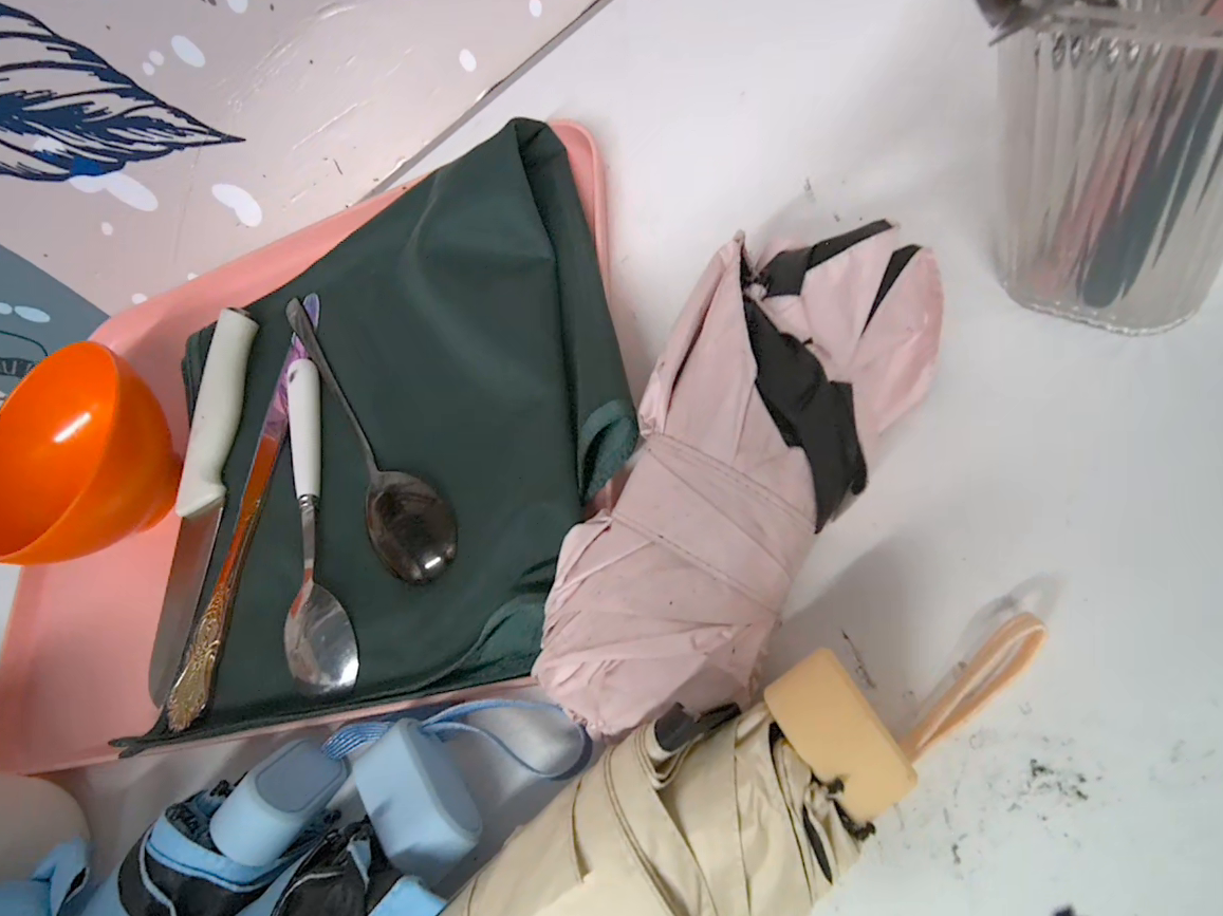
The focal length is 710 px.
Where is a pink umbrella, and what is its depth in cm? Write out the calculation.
Pixel: (803, 344)
Opposite edges: (586, 725), (879, 221)
Size in the image = sqrt((879 - 586)**2 + (725 - 221)**2) = 583 px
Physical size ~ 17.6 cm
Distance from the camera = focal length * physical size / size in the image = 710 * 17.6 / 583 = 21.4 cm
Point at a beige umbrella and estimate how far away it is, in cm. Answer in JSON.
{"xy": [690, 846], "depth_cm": 19.4}
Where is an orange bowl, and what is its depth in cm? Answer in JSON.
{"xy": [106, 446], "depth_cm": 33.9}
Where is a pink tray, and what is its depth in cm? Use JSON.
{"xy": [71, 702], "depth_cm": 37.9}
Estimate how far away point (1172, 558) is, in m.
0.221
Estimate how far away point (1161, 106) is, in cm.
16.9
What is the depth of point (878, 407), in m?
0.247
